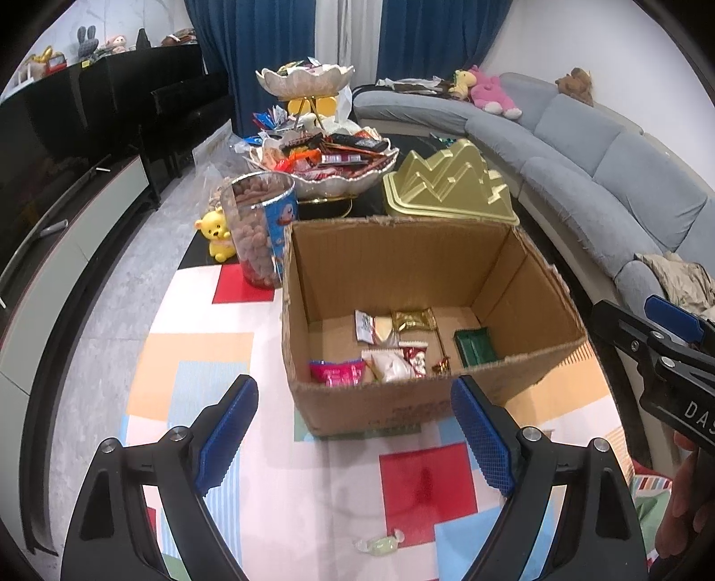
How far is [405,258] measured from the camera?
0.897ft

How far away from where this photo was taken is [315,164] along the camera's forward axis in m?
0.417

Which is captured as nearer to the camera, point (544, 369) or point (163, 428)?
point (544, 369)

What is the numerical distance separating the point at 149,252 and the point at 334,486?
1.362 m

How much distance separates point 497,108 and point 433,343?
219.1 cm

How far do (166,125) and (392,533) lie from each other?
202.8 cm

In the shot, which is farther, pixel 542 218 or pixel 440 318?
pixel 542 218

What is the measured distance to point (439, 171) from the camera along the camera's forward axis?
334 millimetres

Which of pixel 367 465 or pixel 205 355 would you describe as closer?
pixel 367 465

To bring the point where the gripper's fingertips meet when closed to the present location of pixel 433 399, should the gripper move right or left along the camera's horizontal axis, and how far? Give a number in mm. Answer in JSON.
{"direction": "right", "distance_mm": 58}

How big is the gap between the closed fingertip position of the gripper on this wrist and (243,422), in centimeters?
5.8

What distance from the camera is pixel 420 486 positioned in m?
0.227

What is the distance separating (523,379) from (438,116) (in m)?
1.861

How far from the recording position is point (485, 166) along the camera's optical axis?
326 mm

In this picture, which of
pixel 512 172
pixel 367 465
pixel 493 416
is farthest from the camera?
pixel 512 172

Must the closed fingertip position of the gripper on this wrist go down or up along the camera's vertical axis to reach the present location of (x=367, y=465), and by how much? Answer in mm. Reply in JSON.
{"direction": "down", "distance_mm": 128}

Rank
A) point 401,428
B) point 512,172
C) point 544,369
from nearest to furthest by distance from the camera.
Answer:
point 544,369
point 401,428
point 512,172

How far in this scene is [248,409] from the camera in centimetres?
9.8

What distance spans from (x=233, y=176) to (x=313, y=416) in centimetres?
43.9

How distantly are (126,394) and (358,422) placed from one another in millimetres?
888

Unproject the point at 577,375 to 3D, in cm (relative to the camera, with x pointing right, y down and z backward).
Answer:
(33.4, 10.8, -30.2)

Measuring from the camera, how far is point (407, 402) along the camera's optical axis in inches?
7.08

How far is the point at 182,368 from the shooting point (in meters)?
0.297

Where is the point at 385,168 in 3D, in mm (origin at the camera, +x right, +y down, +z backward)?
(52, -226, -418)

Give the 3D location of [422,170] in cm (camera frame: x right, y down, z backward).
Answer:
(9.3, -18.1, -33.5)

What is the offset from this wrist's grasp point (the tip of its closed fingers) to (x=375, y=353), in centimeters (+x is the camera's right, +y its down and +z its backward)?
(2.2, 1.9, -16.1)

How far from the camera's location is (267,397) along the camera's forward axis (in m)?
0.285
